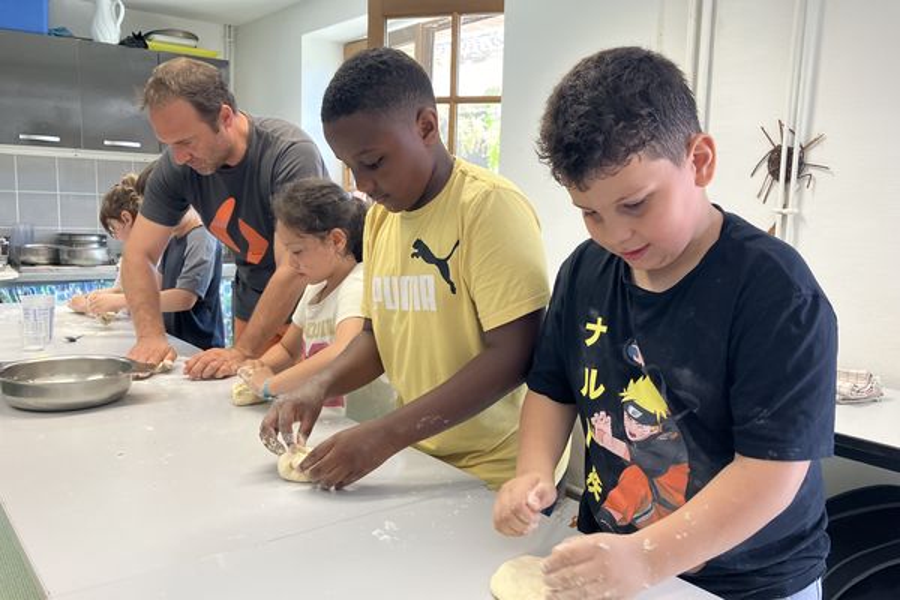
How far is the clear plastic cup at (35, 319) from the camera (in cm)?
190.3
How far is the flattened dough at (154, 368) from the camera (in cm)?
161.7
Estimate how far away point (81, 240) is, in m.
4.125
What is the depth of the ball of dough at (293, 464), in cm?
99.2
